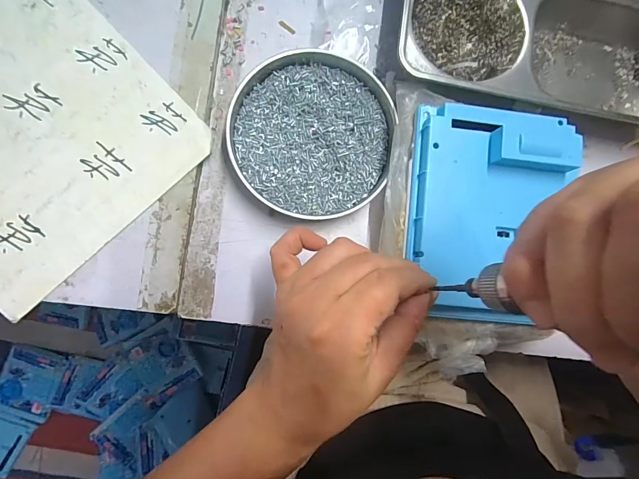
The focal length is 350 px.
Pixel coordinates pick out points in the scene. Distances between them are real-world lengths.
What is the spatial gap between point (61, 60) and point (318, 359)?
0.311 meters

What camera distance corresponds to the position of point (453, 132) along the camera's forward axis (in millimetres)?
260

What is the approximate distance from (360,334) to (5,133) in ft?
1.025

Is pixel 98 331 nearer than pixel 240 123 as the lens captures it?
No

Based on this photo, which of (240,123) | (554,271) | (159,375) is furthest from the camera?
(159,375)

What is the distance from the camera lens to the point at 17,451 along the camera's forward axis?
0.829m

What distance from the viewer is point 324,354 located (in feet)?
0.561

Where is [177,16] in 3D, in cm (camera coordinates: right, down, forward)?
(-11.9, -18.7, 29.4)

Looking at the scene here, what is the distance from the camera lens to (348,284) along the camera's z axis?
0.190 m

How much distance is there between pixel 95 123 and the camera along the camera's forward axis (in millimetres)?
280

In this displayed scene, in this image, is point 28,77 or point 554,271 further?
point 28,77

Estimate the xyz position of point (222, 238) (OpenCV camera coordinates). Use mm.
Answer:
(-80, 0, 292)

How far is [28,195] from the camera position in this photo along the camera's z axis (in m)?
0.272

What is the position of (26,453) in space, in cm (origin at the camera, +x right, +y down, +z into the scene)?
(-70.0, 51.1, 83.7)

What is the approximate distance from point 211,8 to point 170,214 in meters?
0.178

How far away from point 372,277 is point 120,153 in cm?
22.8

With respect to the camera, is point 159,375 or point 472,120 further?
point 159,375

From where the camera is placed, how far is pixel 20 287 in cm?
26.6

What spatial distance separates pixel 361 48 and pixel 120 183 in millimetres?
234

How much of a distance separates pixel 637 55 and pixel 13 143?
569mm

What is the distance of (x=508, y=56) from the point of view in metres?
0.293

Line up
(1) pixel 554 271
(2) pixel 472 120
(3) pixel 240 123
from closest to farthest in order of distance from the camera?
(1) pixel 554 271 → (2) pixel 472 120 → (3) pixel 240 123

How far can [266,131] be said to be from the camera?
29.1cm
